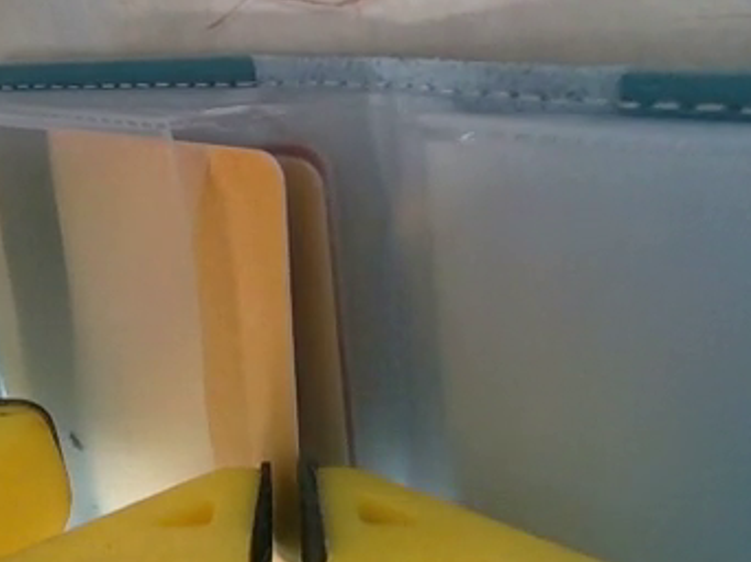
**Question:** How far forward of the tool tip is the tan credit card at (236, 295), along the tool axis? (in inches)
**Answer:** 0.5 in.

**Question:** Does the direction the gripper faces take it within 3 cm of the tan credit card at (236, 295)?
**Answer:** Yes.

